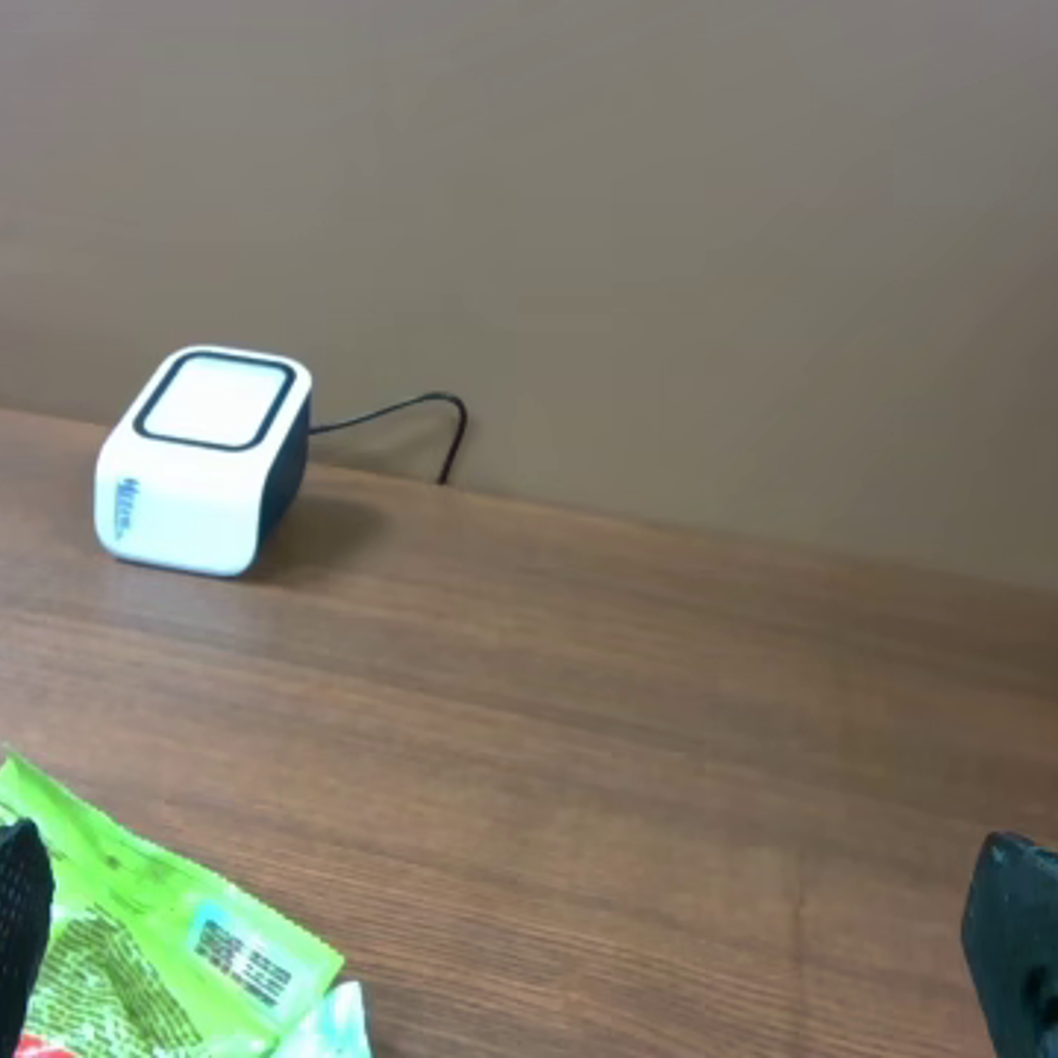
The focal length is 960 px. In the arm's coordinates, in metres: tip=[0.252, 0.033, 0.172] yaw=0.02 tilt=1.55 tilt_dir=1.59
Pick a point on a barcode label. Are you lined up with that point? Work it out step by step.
Barcode label: pixel (254, 968)
Where the gripper would land if it went straight down: below the picture
Error right in the picture ≈ -0.052 m
Error up in the picture ≈ 0.113 m
Picture right, in the arm's axes = (cos(yaw), sin(yaw)) = (cos(0.02), sin(0.02)) = (1.000, 0.020)
Picture up, in the arm's axes = (-sin(yaw), cos(yaw)) = (-0.020, 1.000)
Move = error right × picture right + error up × picture up = -0.052 × (1.000, 0.020) + 0.113 × (-0.020, 1.000) = (-0.054, 0.112) m
New position = tip + move = (0.252, 0.033) + (-0.054, 0.112) = (0.198, 0.145) m
Length of the move = √((-0.054)² + 0.112²) = 0.124 m
Lined up (within 0.02 m)? 0.124 ≥ 0.02, so no
